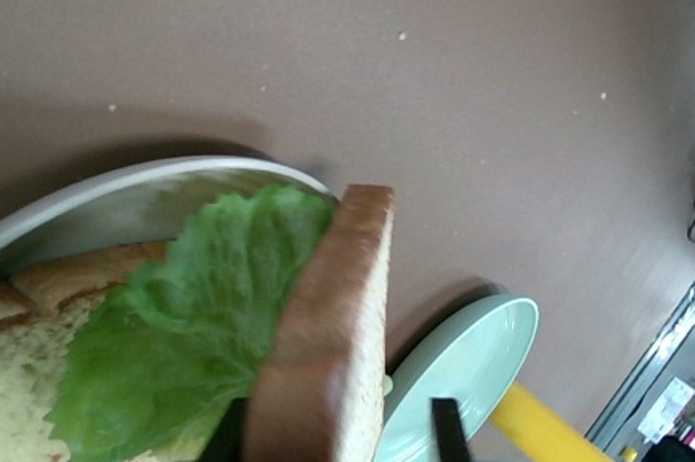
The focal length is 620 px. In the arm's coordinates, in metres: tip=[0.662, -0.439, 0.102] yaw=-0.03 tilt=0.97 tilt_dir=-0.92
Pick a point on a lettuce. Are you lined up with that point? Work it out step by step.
Lettuce: pixel (174, 345)
Spot straight below the gripper: (174, 248)
Error right in the image ≈ -0.020 m
Error up in the image ≈ 0.005 m, after correcting for the viewing angle (in raw pixels, the point is below the landing spot)
Image right, in the arm's axes = (cos(yaw), sin(yaw)) = (cos(-0.03), sin(-0.03)) = (1.000, -0.030)
Image up, in the arm's axes = (-sin(yaw), cos(yaw)) = (0.030, 1.000)
Move = error right * image right + error up * image up = -0.020 * (1.000, -0.030) + 0.005 * (0.030, 1.000) = (-0.020, 0.006) m
New position = tip + move = (0.662, -0.439) + (-0.020, 0.006) = (0.642, -0.433) m
Length of the move = sqrt((-0.020)^2 + 0.006^2) = 0.021 m
Lined up (within 0.02 m)? 0.021 >= 0.02, so no
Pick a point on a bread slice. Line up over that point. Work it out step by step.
Bread slice: pixel (312, 429)
Spot straight below the gripper: (174, 248)
Error right in the image ≈ -0.015 m, after correcting for the viewing angle (in raw pixels, the point is right of the landing spot)
Error up in the image ≈ 0.043 m, after correcting for the viewing angle (in raw pixels, the point is below the landing spot)
Image right, in the arm's axes = (cos(yaw), sin(yaw)) = (cos(-0.03), sin(-0.03)) = (1.000, -0.030)
Image up, in the arm's axes = (-sin(yaw), cos(yaw)) = (0.030, 1.000)
Move = error right * image right + error up * image up = -0.015 * (1.000, -0.030) + 0.043 * (0.030, 1.000) = (-0.014, 0.043) m
New position = tip + move = (0.662, -0.439) + (-0.014, 0.043) = (0.648, -0.396) m
Length of the move = sqrt((-0.014)^2 + 0.043^2) = 0.045 m
Already lined up (within 0.02 m)? 0.045 >= 0.02, so no
